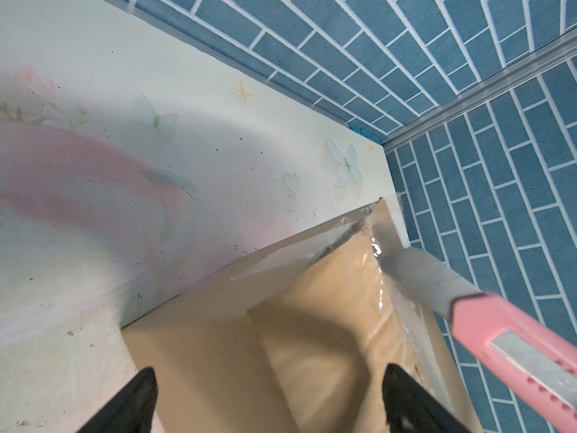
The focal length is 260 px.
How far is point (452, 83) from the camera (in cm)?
55.6
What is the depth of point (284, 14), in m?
0.350
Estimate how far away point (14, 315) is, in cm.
16.6
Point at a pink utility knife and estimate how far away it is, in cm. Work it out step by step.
Location: (553, 371)
Opposite edges: (493, 373), (531, 318)
Span in pixels = √((531 − 493)² + (373 − 318)²) = 67 px
Actual span ≈ 2.5 cm
Distance = focal length × actual span ÷ span in pixels = 260 × 2.5 ÷ 67 = 9.7 cm
